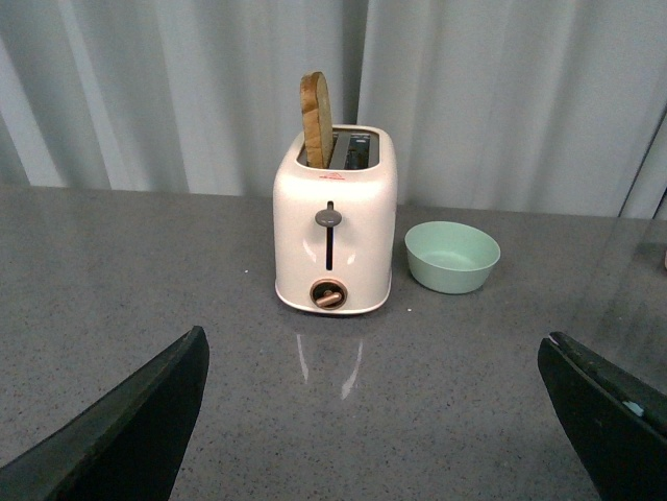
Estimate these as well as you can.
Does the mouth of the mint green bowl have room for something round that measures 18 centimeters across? No
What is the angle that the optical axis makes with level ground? Approximately 30 degrees
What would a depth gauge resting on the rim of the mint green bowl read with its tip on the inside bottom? Approximately 4 centimeters
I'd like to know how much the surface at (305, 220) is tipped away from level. Approximately 89 degrees
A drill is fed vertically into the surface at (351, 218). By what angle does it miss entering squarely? Approximately 83 degrees
